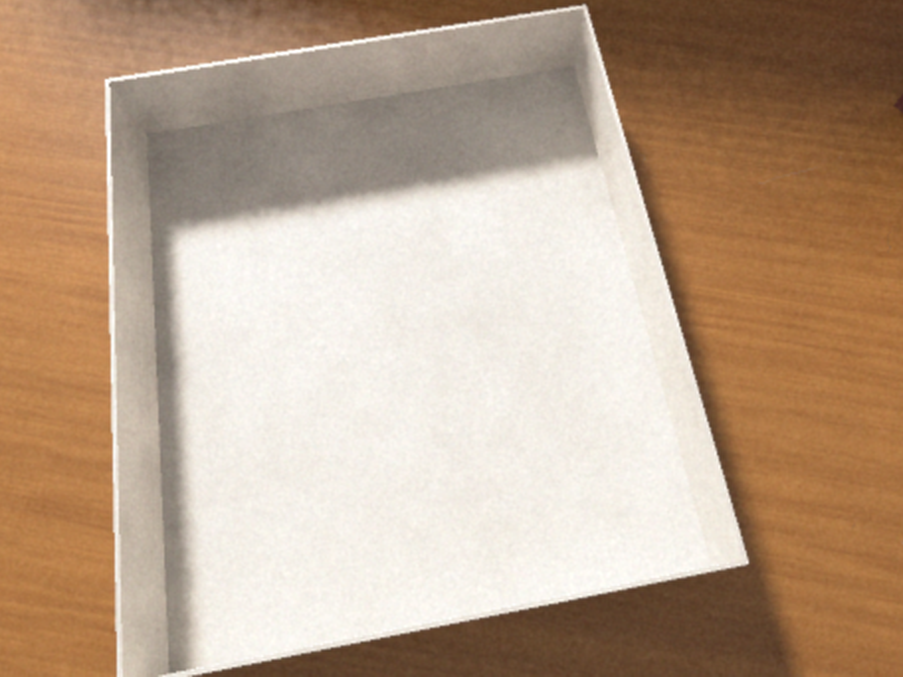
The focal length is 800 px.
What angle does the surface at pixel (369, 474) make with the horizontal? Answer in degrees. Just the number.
0
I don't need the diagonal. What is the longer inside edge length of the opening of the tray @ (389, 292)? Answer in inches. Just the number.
10.9
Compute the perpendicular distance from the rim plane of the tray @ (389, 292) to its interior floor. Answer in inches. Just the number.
1.9
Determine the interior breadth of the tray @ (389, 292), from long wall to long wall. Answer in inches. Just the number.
9.6
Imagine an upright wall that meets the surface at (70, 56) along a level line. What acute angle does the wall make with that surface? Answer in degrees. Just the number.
90
